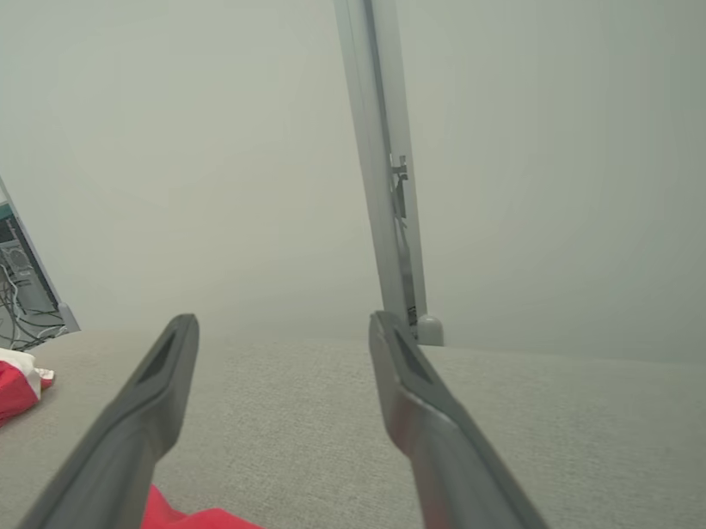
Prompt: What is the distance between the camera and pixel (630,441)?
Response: 303 mm

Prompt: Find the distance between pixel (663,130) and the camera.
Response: 518 mm

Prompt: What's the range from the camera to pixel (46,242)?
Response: 1007 mm

